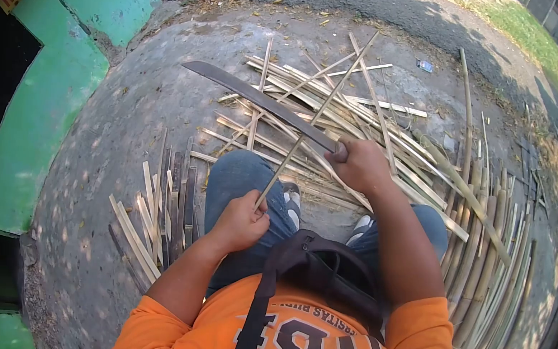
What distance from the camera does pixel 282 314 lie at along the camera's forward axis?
0.267 metres

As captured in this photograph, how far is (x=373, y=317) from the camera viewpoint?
10.83 inches

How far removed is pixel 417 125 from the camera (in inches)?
34.58

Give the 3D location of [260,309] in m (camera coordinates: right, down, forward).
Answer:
(-0.022, 0.156, 0.221)

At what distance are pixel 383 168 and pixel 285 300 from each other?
0.883 ft

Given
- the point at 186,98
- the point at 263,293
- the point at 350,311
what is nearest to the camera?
the point at 263,293

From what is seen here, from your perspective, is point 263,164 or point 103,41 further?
point 103,41

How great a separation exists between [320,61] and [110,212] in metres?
1.289

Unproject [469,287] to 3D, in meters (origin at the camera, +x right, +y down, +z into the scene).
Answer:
(0.814, 0.461, 0.569)

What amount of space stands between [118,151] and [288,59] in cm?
100.8

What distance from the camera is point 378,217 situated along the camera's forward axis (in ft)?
1.087

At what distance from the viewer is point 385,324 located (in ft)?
0.966

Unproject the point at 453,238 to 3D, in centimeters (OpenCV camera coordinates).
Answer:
(73.3, 25.5, 68.2)

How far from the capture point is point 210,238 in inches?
13.44

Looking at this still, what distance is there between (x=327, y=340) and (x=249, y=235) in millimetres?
211

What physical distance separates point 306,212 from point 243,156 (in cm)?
43.2

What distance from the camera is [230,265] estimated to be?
0.410m

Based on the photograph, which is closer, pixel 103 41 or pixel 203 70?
pixel 203 70

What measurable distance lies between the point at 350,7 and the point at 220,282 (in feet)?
5.606

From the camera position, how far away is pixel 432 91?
948mm

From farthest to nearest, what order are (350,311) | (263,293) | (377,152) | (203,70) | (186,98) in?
(186,98) > (377,152) > (203,70) > (350,311) > (263,293)

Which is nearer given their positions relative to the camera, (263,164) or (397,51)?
(263,164)

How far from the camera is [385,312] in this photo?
0.302 metres
